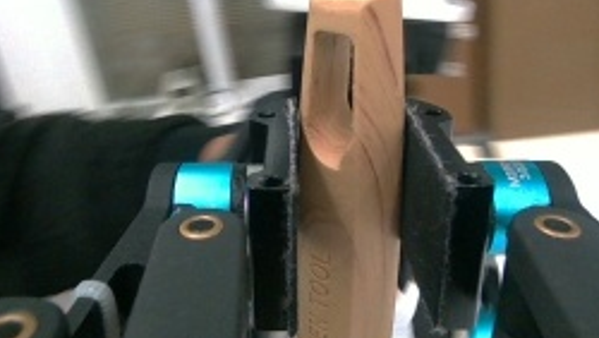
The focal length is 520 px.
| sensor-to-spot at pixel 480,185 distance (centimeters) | 7.8 |
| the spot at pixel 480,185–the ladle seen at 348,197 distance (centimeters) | 2.6 |
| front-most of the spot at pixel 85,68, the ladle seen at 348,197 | ladle seen at 348,197 |
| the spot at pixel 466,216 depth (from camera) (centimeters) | 7.9 |
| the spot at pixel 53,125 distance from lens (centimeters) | 37.3 |
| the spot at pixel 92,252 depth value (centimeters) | 35.9 |
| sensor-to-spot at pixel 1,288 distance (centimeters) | 37.2 |
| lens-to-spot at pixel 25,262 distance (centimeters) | 36.9 |
